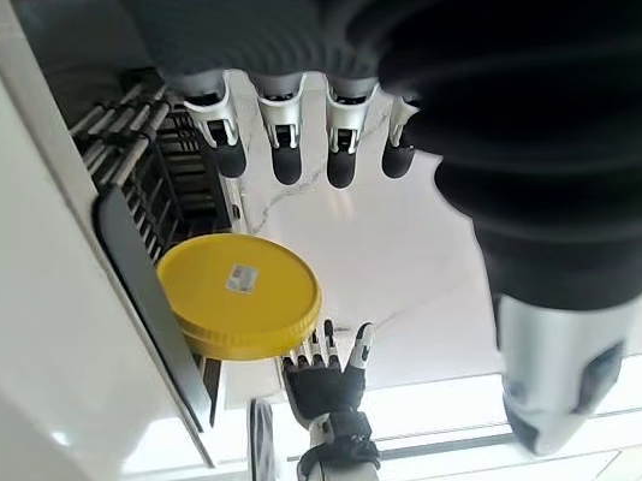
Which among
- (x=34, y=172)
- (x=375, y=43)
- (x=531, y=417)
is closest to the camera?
(x=375, y=43)

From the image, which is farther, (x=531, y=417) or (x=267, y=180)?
(x=267, y=180)

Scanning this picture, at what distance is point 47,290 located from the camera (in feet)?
0.48

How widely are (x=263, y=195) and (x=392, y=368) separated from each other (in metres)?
0.66

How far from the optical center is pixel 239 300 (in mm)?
391

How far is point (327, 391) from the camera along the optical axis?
444 millimetres

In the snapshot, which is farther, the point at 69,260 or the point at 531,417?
the point at 69,260

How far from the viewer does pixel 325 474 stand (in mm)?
383

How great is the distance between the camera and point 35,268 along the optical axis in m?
0.14

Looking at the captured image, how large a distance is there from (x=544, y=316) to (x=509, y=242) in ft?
0.06

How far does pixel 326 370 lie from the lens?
457mm

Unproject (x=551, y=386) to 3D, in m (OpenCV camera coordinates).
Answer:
(0.050, 0.032, 0.077)

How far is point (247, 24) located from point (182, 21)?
1.3 centimetres

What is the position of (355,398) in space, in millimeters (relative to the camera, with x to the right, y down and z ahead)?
(41, 195, 446)

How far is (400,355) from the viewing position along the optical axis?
1039 millimetres

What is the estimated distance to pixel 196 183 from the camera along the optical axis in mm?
531

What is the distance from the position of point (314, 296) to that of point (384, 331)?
61.5 cm
